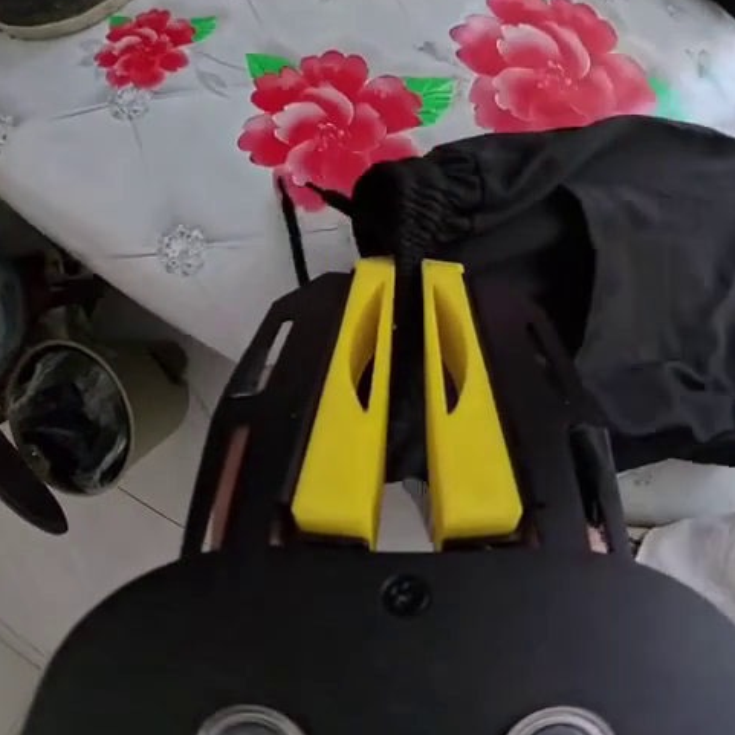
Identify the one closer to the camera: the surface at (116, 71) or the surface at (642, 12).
The surface at (116, 71), I think.

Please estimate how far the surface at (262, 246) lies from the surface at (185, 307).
I get 7.0 centimetres.

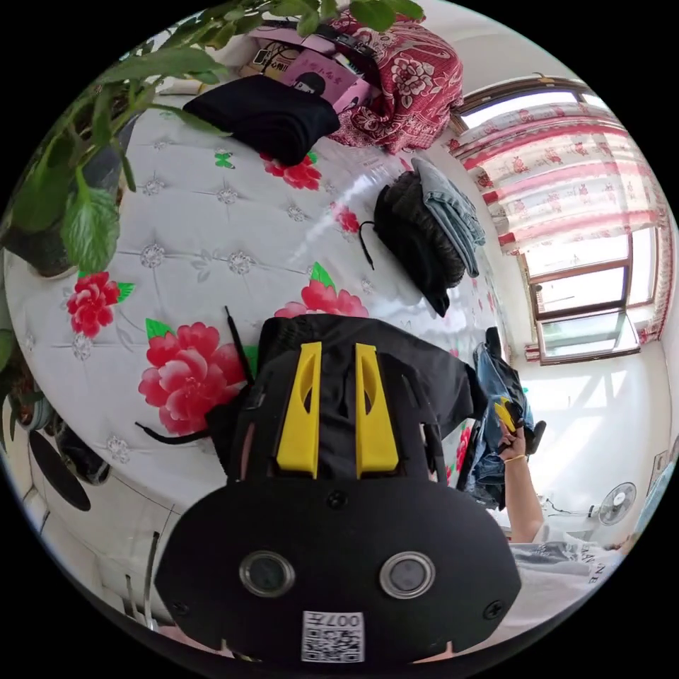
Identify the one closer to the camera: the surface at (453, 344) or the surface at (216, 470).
The surface at (216, 470), I think.

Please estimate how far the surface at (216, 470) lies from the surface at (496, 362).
I get 141.5 centimetres.

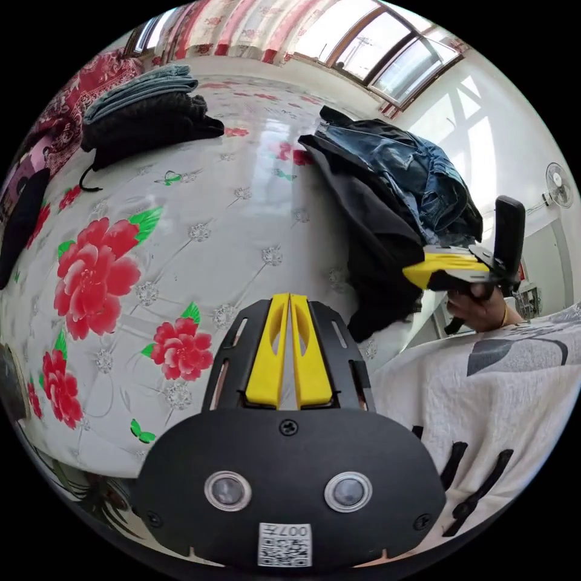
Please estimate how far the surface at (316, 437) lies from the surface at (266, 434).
I get 1.6 centimetres.

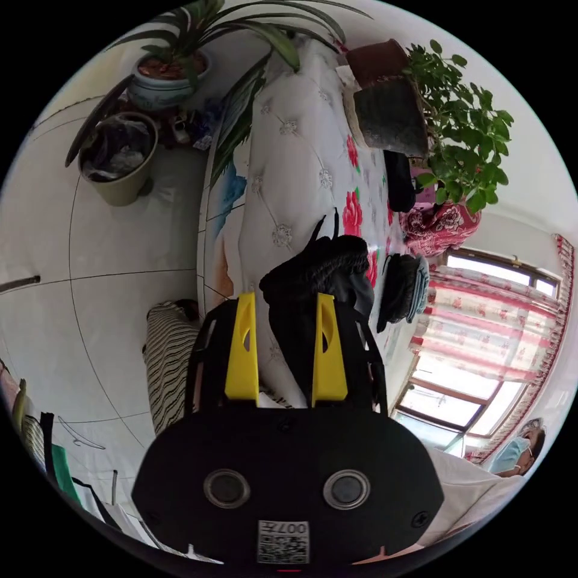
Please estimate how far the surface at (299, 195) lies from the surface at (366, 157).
I get 36.6 centimetres.

